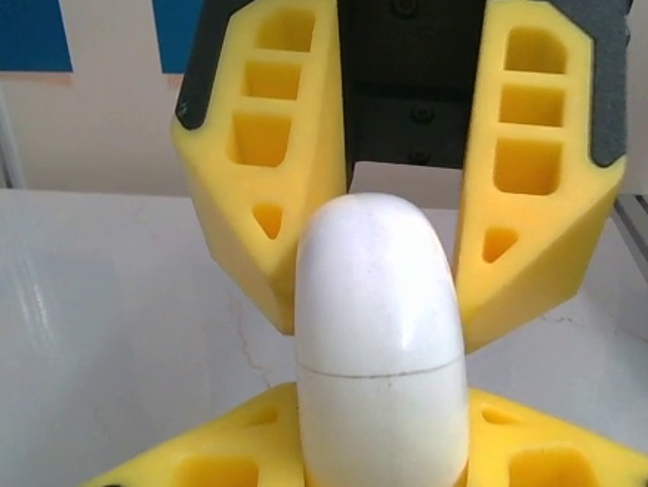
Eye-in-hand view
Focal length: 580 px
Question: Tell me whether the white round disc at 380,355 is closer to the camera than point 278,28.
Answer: yes

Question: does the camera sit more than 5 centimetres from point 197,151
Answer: yes

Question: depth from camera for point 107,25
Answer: Roughly 65.9 centimetres.

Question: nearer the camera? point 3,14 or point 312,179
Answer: Point 312,179, I think.

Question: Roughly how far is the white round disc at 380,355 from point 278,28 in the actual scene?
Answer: Somewhere around 7.4 centimetres.

